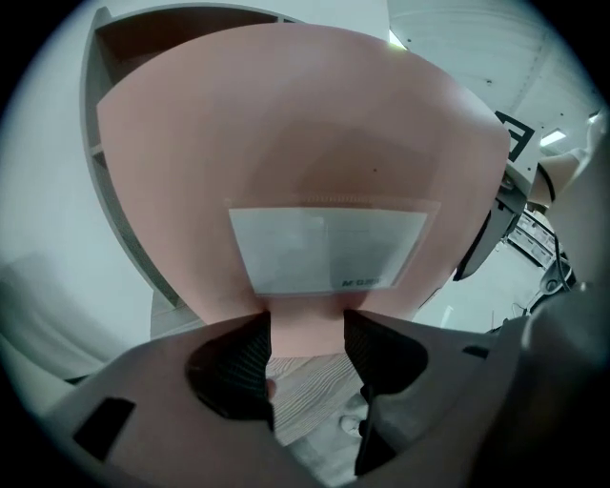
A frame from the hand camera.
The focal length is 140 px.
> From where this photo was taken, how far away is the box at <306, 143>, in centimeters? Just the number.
3.0
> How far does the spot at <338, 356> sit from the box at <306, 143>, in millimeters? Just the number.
283
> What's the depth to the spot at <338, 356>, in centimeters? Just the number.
20.3
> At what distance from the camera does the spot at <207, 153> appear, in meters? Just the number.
0.029
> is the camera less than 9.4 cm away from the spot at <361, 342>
Yes.
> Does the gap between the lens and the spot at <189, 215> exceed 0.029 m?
Yes.
